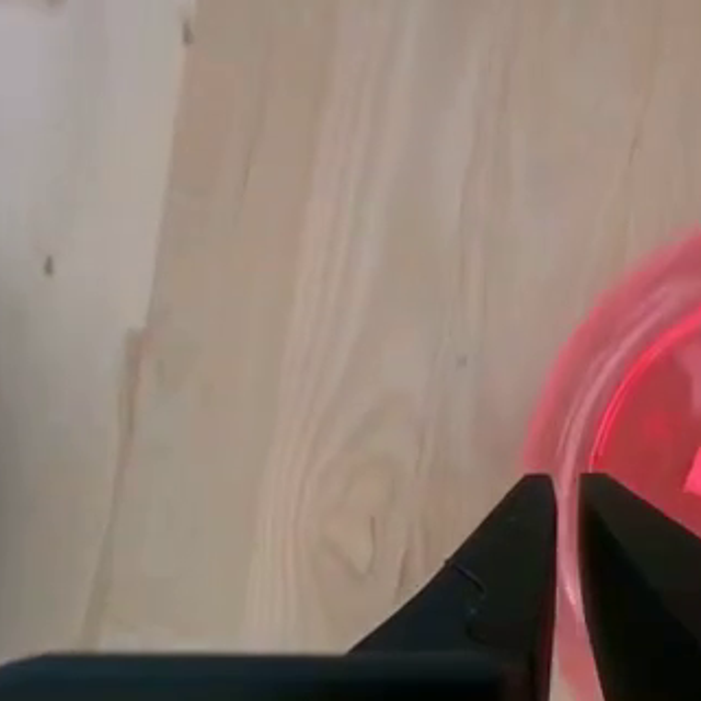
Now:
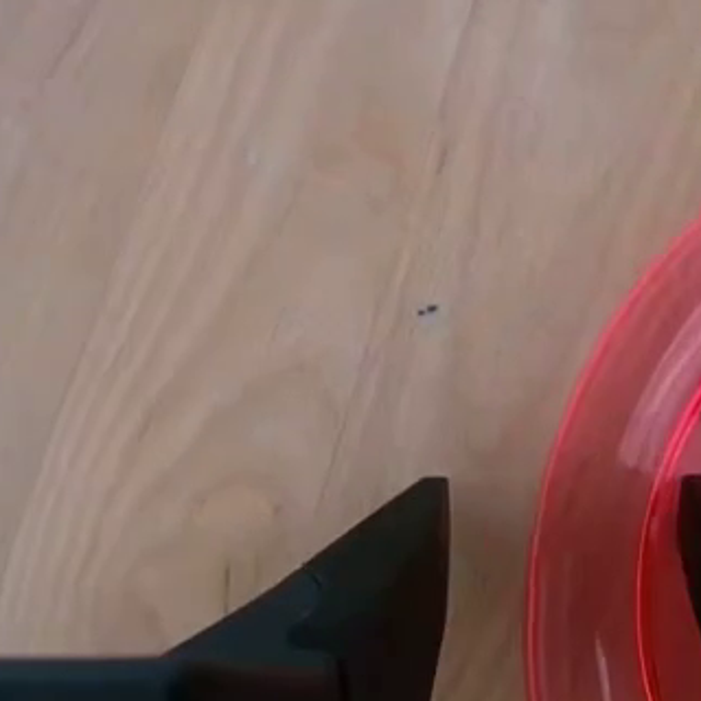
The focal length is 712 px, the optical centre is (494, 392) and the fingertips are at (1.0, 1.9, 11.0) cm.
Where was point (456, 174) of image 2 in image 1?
[472, 271]
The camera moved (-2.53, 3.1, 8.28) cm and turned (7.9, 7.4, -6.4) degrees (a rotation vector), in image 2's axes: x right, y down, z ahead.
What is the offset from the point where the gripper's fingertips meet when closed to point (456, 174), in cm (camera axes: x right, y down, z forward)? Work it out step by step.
Match in image 1: (472, 271)
Lens distortion: small
Corrected for the turn = (472, 271) rotated by (-7.9, -7.4, 6.4) degrees = (388, 363)
Disparity in y = 363 − 174 = 189 px
Pixels from centre = 363 − 392 = -29 px
Depth = (focal length × move down − pixels from centre × move ahead) ÷ disparity = (712 × 3.1 − (-29) × 8.28) ÷ 189 = (2207.2 − (-240.12)) ÷ 189 = 2447.32 ÷ 189 = 12.9 cm
Right of the camera = (x − centre x) × depth ÷ focal length = (456 − 494) × 12.9 ÷ 712 = -0.7 cm
Down from the camera = (y − centre y) × depth ÷ focal length = (174 − 392) × 12.9 ÷ 712 = -3.9 cm
From the fingertips = (right, down, depth) − fingertips = (-0.7, -3.9, 12.9) − (1.0, 1.9, 11.0) = (-1.7, -5.8, 1.9) cm
Would the fingertips close on that exact spot? no
